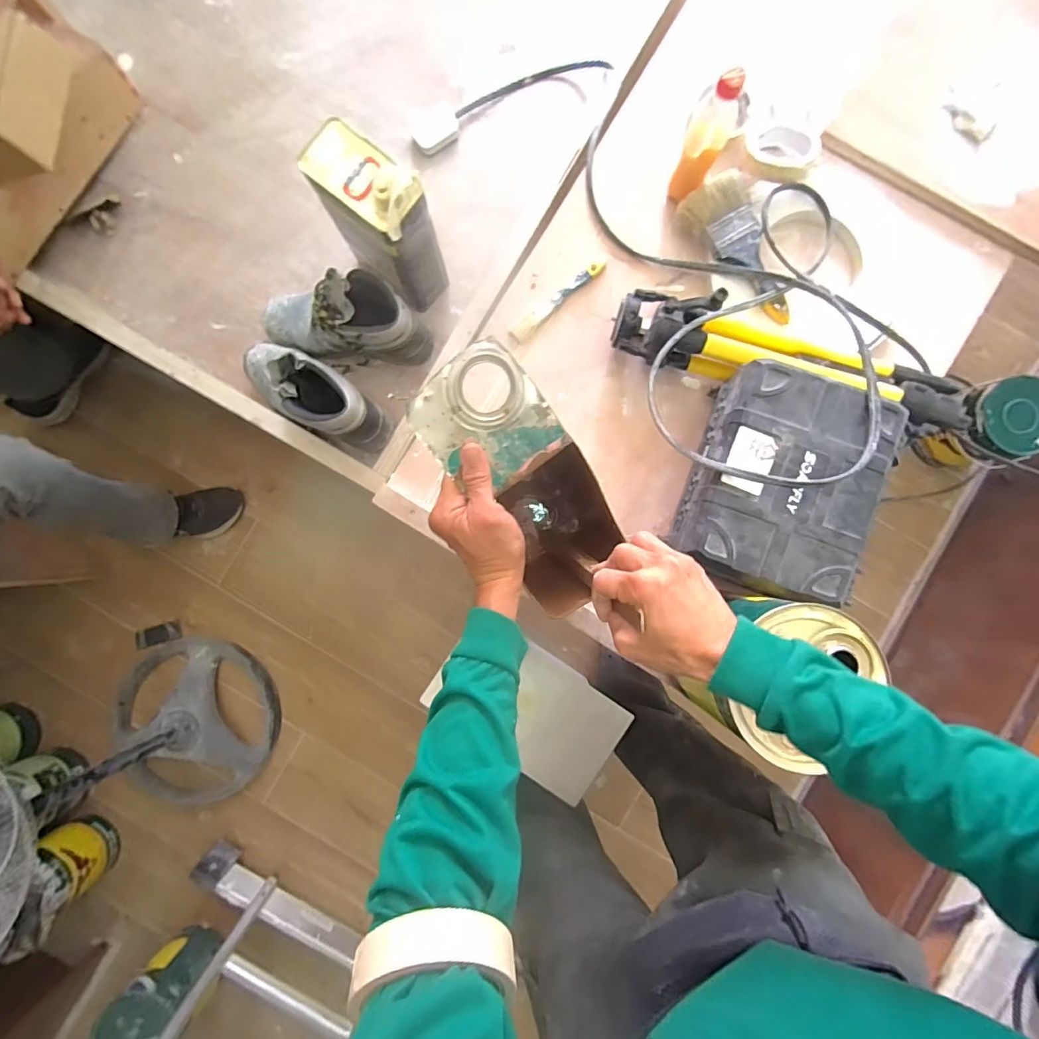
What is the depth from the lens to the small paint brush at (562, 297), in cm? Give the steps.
Edges: (514, 340), (602, 261)
Actual size parallel to the image plane ≈ 17.1 cm
Apparent size = √((602 − 514)² + (340 − 261)²) = 118 px
Focal length ≈ 480 px
Distance from the camera = focal length × actual size ÷ apparent size = 480 × 17.1 ÷ 118 = 69.6 cm
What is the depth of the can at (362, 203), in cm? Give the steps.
Edges: (325, 122), (437, 301)
Actual size parallel to the image plane ≈ 33.7 cm
Apparent size = √((437 − 325)² + (301 − 122)²) = 211 px
Distance from the camera = focal length × actual size ÷ apparent size = 480 × 33.7 ÷ 211 = 76.7 cm
